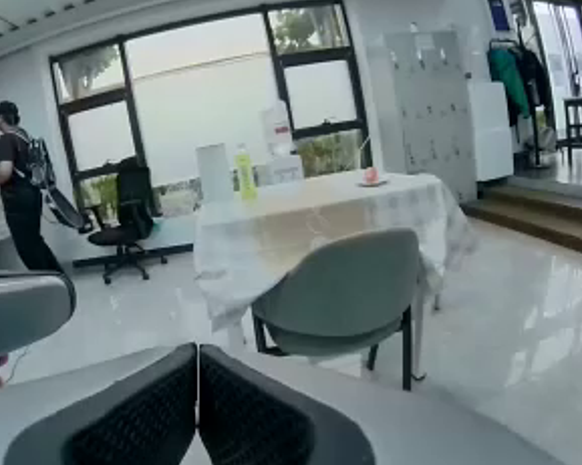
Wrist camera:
Seen from the camera, the chair located at (x=345, y=290) lies at a depth of 2.3 ft.
Seen from the camera, the spot at pixel (x=397, y=158) lies at a depth of 9.9 ft.
Along the camera's viewing axis, the spot at pixel (x=141, y=133) is 9.9 ft out.
Between the chair located at (x=345, y=290) and the spot at pixel (x=83, y=33), the distance is 12.0 ft.
The spot at pixel (x=141, y=133) lies at a distance from the spot at pixel (x=397, y=158) of about 9.1 ft.
